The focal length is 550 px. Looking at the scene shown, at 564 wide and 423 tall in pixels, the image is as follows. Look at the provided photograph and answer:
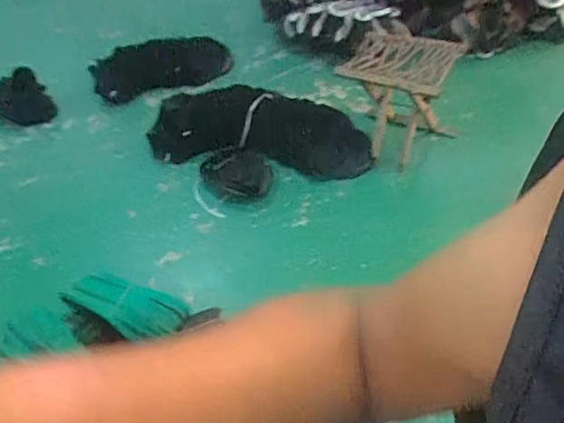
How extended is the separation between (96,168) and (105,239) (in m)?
0.265

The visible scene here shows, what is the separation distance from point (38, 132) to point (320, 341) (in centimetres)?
167.7

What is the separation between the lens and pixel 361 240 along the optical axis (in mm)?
1386

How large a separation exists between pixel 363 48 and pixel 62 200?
2.917 feet

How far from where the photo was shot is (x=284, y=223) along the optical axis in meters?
1.420

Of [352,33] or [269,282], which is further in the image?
[352,33]

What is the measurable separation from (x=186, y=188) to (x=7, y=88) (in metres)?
0.820

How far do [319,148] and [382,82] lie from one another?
0.839ft

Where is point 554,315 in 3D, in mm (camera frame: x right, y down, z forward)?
(100, 38, 203)

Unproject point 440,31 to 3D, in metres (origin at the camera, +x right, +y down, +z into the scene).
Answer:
(0.568, -0.648, 1.990)

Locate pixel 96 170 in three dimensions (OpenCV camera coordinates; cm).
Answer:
(-52.3, -11.7, 156.2)

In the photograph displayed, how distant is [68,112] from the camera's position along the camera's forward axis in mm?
1866

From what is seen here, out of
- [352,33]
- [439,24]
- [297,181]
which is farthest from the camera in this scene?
[439,24]

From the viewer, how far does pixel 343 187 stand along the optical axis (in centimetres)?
147.8

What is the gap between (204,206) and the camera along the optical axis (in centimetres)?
146.8

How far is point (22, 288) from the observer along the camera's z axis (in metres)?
1.336

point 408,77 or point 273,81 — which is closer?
point 408,77

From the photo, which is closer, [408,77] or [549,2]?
[408,77]

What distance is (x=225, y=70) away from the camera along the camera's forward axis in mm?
1969

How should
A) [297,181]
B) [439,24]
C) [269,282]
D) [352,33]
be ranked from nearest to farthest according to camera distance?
1. [269,282]
2. [297,181]
3. [352,33]
4. [439,24]

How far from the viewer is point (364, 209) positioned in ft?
4.656

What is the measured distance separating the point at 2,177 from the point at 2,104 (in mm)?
456

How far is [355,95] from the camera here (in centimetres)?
171.0
